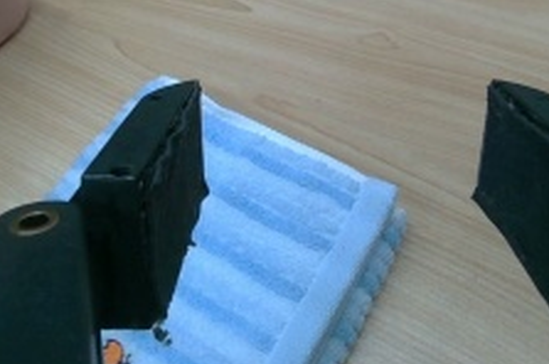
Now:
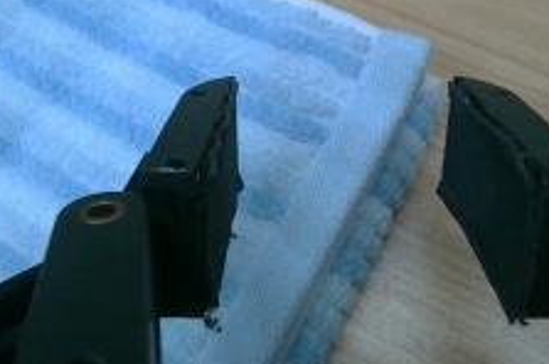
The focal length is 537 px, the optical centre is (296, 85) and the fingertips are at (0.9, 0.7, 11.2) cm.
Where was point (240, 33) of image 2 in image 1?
[275, 174]
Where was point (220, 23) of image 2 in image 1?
[262, 166]
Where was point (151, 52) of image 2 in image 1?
[216, 185]
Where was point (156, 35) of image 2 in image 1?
[219, 173]
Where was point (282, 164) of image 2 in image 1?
[302, 264]
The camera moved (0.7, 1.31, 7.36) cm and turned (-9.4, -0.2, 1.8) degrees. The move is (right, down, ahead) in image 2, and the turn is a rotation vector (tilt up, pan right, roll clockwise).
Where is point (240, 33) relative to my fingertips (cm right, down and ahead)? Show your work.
In image 1: (275, 174)
Lens distortion: small
With the camera's turn undone = (275, 174) rotated by (9.4, 0.2, -1.8) degrees = (279, 86)
Disparity in y = 86 − 33 = 53 px
Pixels from centre = 86 − 85 = 1 px
Depth = (focal length × move down − pixels from centre × move ahead) ÷ disparity = (537 × 1.31 − 1 × 7.36) ÷ 53 = (703.47 − 7.36) ÷ 53 = 696.11 ÷ 53 = 13.1 cm
Right of the camera = (x − centre x) × depth ÷ focal length = (240 − 296) × 13.1 ÷ 537 = -1.4 cm
Down from the camera = (y − centre y) × depth ÷ focal length = (33 − 85) × 13.1 ÷ 537 = -1.3 cm
Offset = (right, down, depth) − fingertips = (-1.4, -1.3, 13.1) − (0.9, 0.7, 11.2) = (-2.3, -2.0, 1.9) cm
Between the fingers? no
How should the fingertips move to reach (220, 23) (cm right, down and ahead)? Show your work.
In image 1: (262, 166)
Lens distortion: small
With the camera's turn undone = (262, 166) rotated by (9.4, 0.2, -1.8) degrees = (265, 78)
Disparity in y = 78 − 23 = 55 px
Pixels from centre = 78 − 85 = -7 px
Depth = (focal length × move down − pixels from centre × move ahead) ÷ disparity = (537 × 1.31 − (-7) × 7.36) ÷ 55 = (703.47 − (-51.52)) ÷ 55 = 754.99 ÷ 55 = 13.7 cm
Right of the camera = (x − centre x) × depth ÷ focal length = (220 − 296) × 13.7 ÷ 537 = -1.9 cm
Down from the camera = (y − centre y) × depth ÷ focal length = (23 − 85) × 13.7 ÷ 537 = -1.6 cm
Offset = (right, down, depth) − fingertips = (-1.9, -1.6, 13.7) − (0.9, 0.7, 11.2) = (-2.8, -2.3, 2.5) cm
Between the fingers? no
